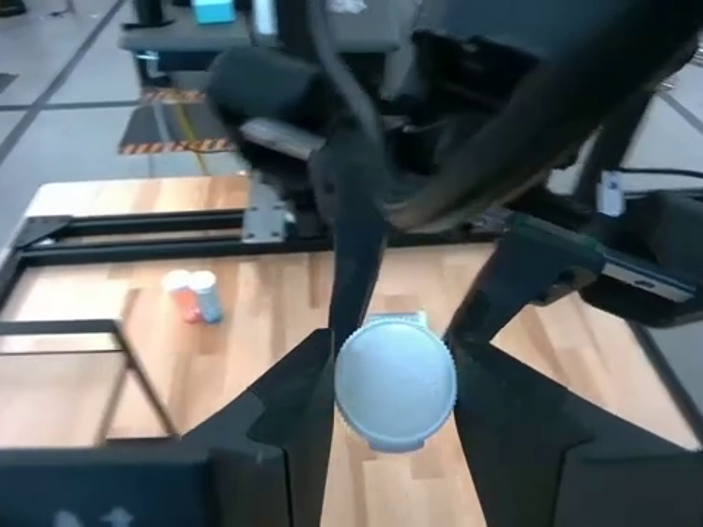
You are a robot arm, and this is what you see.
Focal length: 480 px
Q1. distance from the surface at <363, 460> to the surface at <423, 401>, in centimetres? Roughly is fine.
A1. 37 cm

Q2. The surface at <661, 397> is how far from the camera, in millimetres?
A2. 474 mm

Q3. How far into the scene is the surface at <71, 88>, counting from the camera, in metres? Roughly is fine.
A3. 2.74 m

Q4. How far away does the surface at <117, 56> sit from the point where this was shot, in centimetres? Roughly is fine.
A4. 306 cm

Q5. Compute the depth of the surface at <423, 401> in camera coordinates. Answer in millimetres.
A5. 95 mm

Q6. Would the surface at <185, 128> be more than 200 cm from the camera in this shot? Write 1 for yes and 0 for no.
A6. 0

